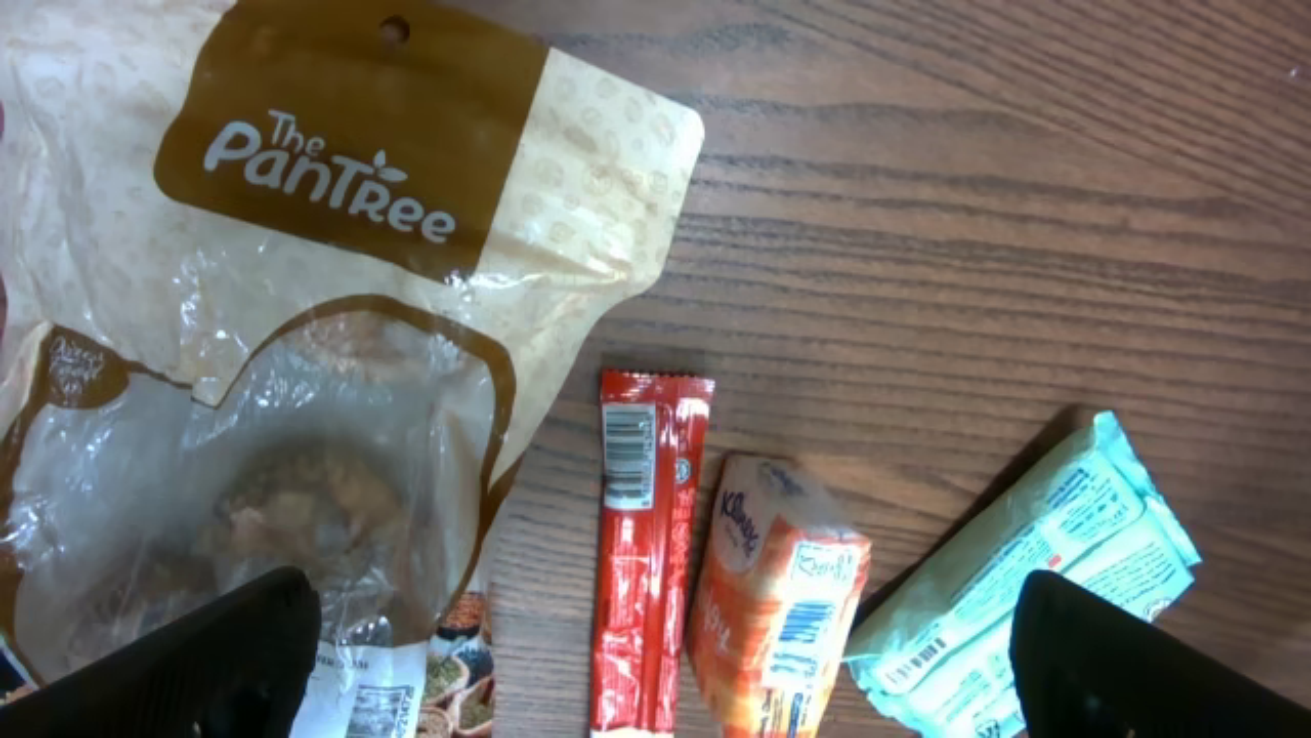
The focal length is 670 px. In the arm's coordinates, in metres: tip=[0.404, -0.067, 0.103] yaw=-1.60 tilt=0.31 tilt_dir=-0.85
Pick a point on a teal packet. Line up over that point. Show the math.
Teal packet: at (1080, 523)
Going straight down, the gripper lands at: (569, 396)
Gap right in the picture ≈ 0.168 m
Gap up in the picture ≈ -0.048 m
Picture right, in the arm's axes = (cos(yaw), sin(yaw)) = (cos(-1.60), sin(-1.60)) = (-0.029, -1.000)
Picture up, in the arm's axes = (-sin(yaw), cos(yaw)) = (1.000, -0.029)
Move = gap right × picture right + gap up × picture up = 0.168 × (-0.029, -1.000) + (-0.048) × (1.000, -0.029) = (-0.053, -0.167) m
New position = tip + move = (0.404, -0.067) + (-0.053, -0.167) = (0.351, -0.234) m
Distance to move = √((-0.053)² + (-0.167)²) = 0.175 m
Lined up to begin with (within 0.02 m)? 0.175 ≥ 0.02, so no
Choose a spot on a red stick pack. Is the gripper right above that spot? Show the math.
Red stick pack: at (652, 406)
Going straight down, the gripper lands at: (569, 396)
Gap right in the picture ≈ 0.023 m
Gap up in the picture ≈ -0.002 m
Picture right, in the arm's axes = (cos(yaw), sin(yaw)) = (cos(-1.60), sin(-1.60)) = (-0.029, -1.000)
Picture up, in the arm's axes = (-sin(yaw), cos(yaw)) = (1.000, -0.029)
Move = gap right × picture right + gap up × picture up = 0.023 × (-0.029, -1.000) + (-0.002) × (1.000, -0.029) = (-0.003, -0.023) m
New position = tip + move = (0.404, -0.067) + (-0.003, -0.023) = (0.401, -0.090) m
Distance to move = √((-0.003)² + (-0.023)²) = 0.023 m
Lined up (within 0.02 m)? 0.023 ≥ 0.02, so no
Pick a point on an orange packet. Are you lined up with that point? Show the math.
Orange packet: at (785, 570)
Going straight down, the gripper lands at: (569, 396)
Gap right in the picture ≈ 0.049 m
Gap up in the picture ≈ -0.036 m
Picture right, in the arm's axes = (cos(yaw), sin(yaw)) = (cos(-1.60), sin(-1.60)) = (-0.029, -1.000)
Picture up, in the arm's axes = (-sin(yaw), cos(yaw)) = (1.000, -0.029)
Move = gap right × picture right + gap up × picture up = 0.049 × (-0.029, -1.000) + (-0.036) × (1.000, -0.029) = (-0.037, -0.048) m
New position = tip + move = (0.404, -0.067) + (-0.037, -0.048) = (0.367, -0.115) m
Distance to move = √((-0.037)² + (-0.048)²) = 0.061 m
Lined up (within 0.02 m)? 0.061 ≥ 0.02, so no
